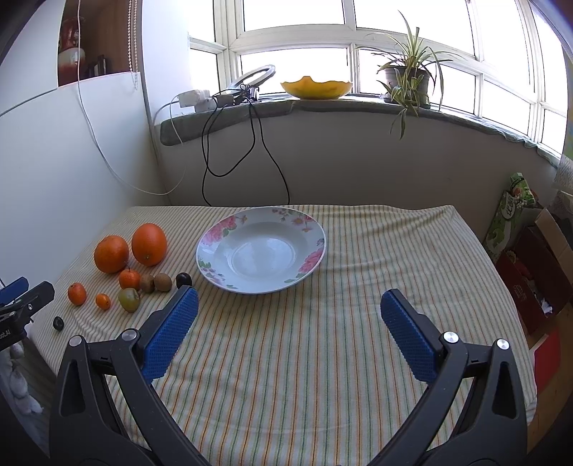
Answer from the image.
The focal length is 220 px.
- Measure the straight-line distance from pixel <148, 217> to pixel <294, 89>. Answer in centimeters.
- roughly 46.6 cm
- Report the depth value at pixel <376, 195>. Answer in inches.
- It's 22.7 in away.
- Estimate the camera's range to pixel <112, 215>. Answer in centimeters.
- Maybe 45.2 cm.
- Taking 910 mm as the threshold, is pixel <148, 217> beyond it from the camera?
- no
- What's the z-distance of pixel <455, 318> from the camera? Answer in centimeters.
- Depth: 18.6 cm.
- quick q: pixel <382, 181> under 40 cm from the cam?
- no
